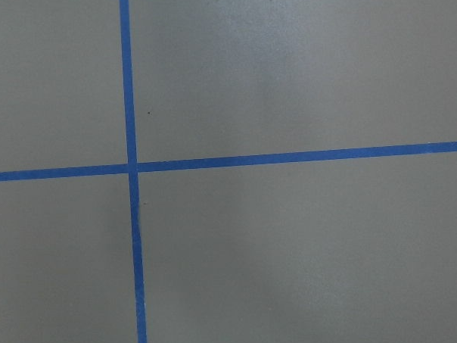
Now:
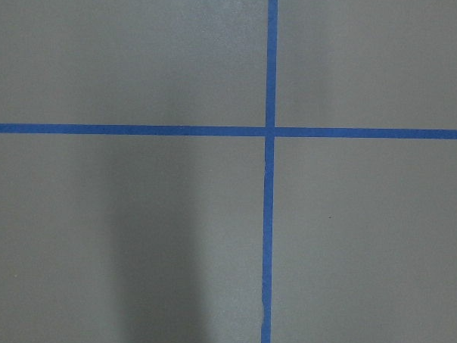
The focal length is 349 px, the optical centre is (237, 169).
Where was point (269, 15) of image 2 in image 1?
out of view
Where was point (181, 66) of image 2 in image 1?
[422, 82]
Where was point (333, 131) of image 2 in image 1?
out of view
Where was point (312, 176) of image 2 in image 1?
out of view
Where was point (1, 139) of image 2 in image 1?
[243, 171]
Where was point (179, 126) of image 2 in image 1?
[424, 144]
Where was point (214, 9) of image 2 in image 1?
[452, 21]
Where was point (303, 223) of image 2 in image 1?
out of view
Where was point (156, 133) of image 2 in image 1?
[400, 153]
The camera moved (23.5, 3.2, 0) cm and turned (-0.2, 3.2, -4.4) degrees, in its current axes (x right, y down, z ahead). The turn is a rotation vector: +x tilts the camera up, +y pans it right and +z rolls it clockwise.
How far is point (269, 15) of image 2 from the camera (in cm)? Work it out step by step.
Same point in image 1: out of view, so can't triangulate
Depth ≈ 36.8 cm
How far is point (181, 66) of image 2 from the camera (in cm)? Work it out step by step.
Same point in image 1: (422, 82)
Lens distortion: small
With the camera's turn undone = (422, 82) rotated by (0.2, -3.2, 4.4) degrees = (404, 96)
Parallax in x = 404 − 181 = 223 px
Pixels from centre = 404 − 237 = 167 px
Depth = (focal length × move right − pixels from centre × move ahead) ÷ parallax = (349 × 23.5 − 167 × 0) ÷ 223 = (8201.5 − 0) ÷ 223 = 8201.5 ÷ 223 = 36.8 cm
